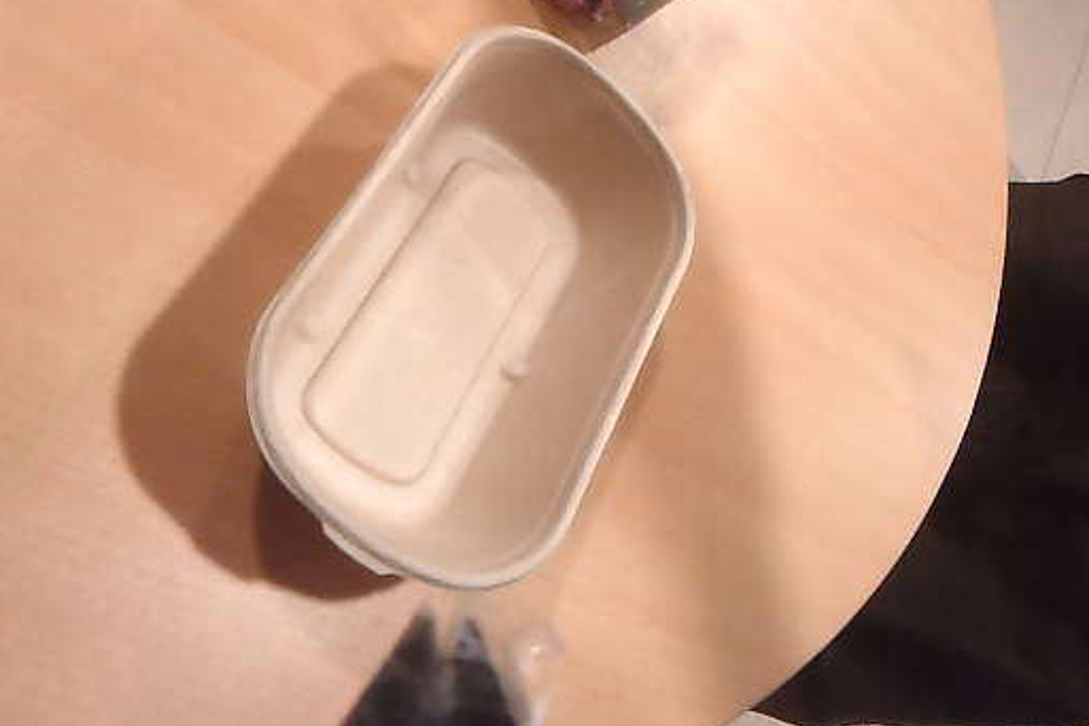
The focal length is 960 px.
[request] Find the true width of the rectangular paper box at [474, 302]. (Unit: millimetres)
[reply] I'd say 110 millimetres.
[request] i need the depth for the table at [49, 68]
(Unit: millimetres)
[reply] Depth: 291 millimetres.
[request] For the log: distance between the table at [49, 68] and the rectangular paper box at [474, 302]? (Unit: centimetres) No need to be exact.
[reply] Roughly 16 centimetres.
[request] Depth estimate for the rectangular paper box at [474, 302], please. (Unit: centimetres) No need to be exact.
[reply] Approximately 35 centimetres.
